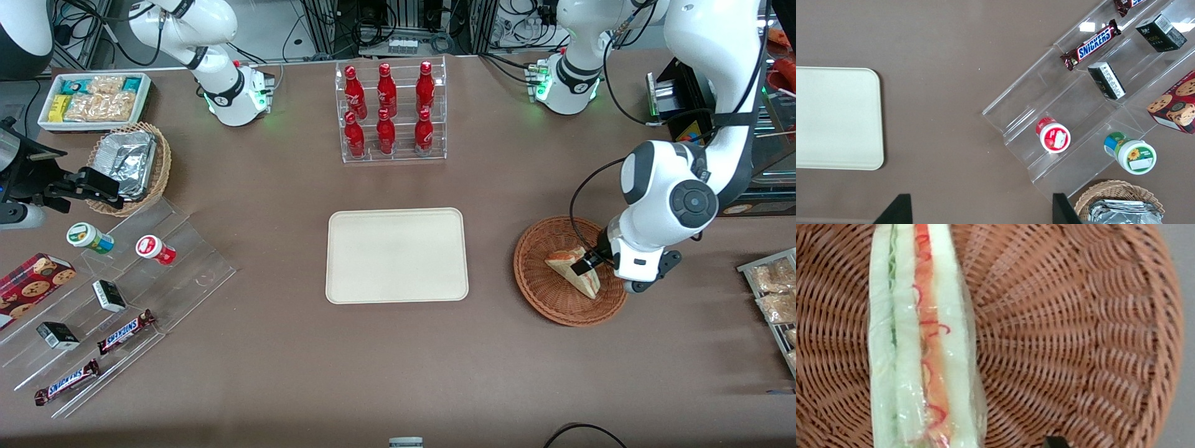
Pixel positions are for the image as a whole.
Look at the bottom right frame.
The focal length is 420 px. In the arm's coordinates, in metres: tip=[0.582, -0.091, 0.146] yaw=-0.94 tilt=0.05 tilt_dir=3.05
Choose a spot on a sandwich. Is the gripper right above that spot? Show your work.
Sandwich: at (921, 357)
Going straight down, the gripper lands at: (928, 416)
Offset right in the image ≈ -0.004 m
Offset up in the image ≈ 0.022 m
Image right, in the arm's axes = (cos(yaw), sin(yaw)) = (cos(-0.94), sin(-0.94)) = (0.590, -0.808)
Image up, in the arm's axes = (-sin(yaw), cos(yaw)) = (0.808, 0.590)
Move = offset right × image right + offset up × image up = -0.004 × (0.590, -0.808) + 0.022 × (0.808, 0.590) = (0.015, 0.016) m
Target = tip + move = (0.582, -0.091) + (0.015, 0.016) = (0.597, -0.075) m
Length of the move = √(0.015² + 0.016²) = 0.022 m
Lined up (within 0.02 m)? 0.022 ≥ 0.02, so no
